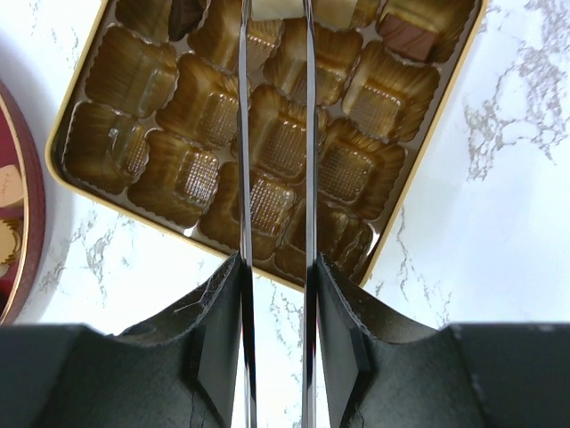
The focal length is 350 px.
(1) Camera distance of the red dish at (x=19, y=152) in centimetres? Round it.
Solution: The depth is 21 cm.
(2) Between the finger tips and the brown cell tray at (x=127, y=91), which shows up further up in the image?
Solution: In the image, the brown cell tray at (x=127, y=91) appears further up.
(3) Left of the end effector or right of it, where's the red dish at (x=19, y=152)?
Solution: I'm going with left.
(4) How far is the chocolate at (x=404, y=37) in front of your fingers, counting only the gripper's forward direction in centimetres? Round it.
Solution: 13 cm more.
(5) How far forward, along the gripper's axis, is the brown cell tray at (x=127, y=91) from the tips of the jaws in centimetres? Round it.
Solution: Around 12 cm forward.
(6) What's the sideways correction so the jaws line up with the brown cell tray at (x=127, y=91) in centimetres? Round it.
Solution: From here, 9 cm left.
